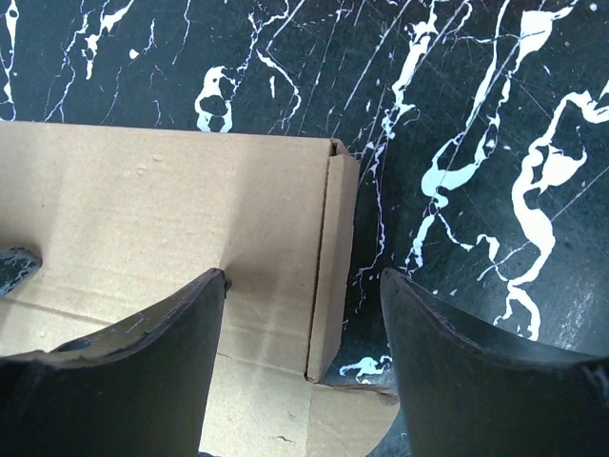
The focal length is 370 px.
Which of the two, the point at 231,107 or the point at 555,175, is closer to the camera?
the point at 555,175

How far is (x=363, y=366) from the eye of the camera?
193 mm

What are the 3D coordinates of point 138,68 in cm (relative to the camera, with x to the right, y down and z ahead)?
(-10.0, -9.6, 21.7)

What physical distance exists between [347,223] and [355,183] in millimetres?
21

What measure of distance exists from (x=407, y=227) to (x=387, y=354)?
6.6 centimetres

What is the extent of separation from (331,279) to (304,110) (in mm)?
96

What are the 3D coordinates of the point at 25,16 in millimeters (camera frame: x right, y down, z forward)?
(-181, -138, 236)

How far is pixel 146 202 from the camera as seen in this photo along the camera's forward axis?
0.523ft

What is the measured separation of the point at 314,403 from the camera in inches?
5.77

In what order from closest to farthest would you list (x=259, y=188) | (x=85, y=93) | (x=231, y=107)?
1. (x=259, y=188)
2. (x=231, y=107)
3. (x=85, y=93)

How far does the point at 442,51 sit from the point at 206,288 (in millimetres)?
150

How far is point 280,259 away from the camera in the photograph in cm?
14.5

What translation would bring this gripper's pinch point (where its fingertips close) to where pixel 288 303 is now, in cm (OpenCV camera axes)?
(-0.6, 0.8, -0.4)

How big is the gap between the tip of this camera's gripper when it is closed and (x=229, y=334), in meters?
0.038

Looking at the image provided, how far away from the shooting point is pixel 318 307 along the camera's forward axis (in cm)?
14.3

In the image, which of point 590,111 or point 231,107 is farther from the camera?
point 231,107

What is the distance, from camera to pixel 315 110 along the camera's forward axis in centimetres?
19.1

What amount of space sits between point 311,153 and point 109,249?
0.100m

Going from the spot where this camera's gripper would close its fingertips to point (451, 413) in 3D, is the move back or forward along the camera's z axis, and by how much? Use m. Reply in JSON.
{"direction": "back", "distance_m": 0.069}

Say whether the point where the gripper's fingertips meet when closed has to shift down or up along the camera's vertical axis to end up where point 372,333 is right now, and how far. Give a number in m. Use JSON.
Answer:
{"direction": "down", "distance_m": 0.032}

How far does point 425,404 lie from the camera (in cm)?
9.7

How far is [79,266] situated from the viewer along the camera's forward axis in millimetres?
170

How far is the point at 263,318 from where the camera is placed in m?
0.149

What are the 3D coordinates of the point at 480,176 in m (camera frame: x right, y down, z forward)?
(0.080, -0.026, 0.172)

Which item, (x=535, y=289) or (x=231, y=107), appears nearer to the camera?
(x=535, y=289)

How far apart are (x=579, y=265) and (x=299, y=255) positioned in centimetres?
12.6

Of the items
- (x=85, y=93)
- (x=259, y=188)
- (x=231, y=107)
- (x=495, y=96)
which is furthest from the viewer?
(x=85, y=93)
